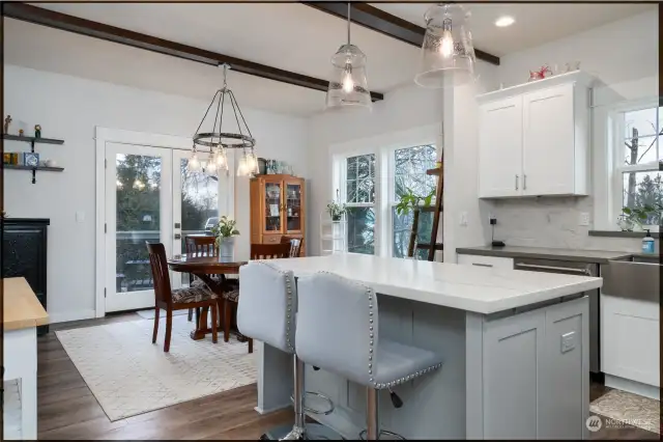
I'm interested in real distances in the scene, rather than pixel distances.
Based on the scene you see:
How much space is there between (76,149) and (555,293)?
4849mm

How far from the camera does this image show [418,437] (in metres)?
1.78

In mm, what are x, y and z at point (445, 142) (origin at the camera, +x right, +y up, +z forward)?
(1030, 704, 3865)

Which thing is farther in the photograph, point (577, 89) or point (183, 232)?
point (183, 232)

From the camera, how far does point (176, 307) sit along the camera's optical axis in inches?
139

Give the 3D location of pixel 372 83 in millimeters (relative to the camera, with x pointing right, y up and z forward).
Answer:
(469, 1575, 4926)

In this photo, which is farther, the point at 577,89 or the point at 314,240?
the point at 314,240

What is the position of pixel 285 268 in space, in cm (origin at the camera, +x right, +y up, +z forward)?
(-23, -23, 214)

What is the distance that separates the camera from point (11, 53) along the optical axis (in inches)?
155

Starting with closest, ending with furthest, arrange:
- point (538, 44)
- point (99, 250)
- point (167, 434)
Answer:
point (167, 434)
point (538, 44)
point (99, 250)

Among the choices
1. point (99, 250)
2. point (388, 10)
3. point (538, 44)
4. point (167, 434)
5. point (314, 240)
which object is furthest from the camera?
point (314, 240)

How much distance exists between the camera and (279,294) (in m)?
1.87

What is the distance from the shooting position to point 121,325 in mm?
4355

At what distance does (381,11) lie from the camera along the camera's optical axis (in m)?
3.04

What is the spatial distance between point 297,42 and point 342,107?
1583mm

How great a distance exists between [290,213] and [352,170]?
1062 millimetres

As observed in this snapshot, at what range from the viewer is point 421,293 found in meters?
1.50

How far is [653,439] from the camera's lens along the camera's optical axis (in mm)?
2160

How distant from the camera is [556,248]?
11.9ft

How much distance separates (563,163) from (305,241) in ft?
12.8

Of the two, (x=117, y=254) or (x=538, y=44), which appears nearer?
(x=538, y=44)

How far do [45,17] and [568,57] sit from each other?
4.10m

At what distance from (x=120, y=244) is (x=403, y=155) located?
11.5ft
